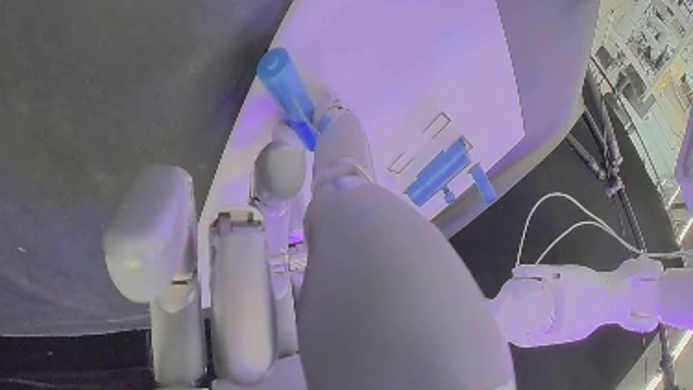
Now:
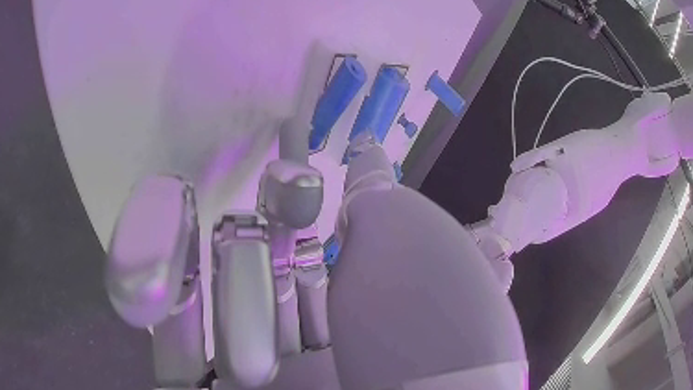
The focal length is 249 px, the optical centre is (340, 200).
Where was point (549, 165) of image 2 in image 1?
[545, 282]
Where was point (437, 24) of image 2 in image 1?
[495, 126]
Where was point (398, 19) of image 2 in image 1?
[476, 109]
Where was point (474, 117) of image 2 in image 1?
[488, 220]
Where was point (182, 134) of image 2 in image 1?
[340, 100]
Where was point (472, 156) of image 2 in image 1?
[476, 253]
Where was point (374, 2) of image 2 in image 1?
[469, 91]
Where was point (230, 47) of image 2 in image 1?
[395, 68]
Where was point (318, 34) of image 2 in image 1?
[435, 93]
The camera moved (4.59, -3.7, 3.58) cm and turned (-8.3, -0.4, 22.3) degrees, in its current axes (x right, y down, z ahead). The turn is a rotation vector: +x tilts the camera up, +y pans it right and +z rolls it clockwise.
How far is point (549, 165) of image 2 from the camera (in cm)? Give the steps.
Same point in image 1: (545, 282)
Lens distortion: too large to triangulate
Depth ≈ 31.1 cm
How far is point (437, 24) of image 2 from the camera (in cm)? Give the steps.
Same point in image 1: (495, 126)
Lens distortion: too large to triangulate
Depth ≈ 19.6 cm
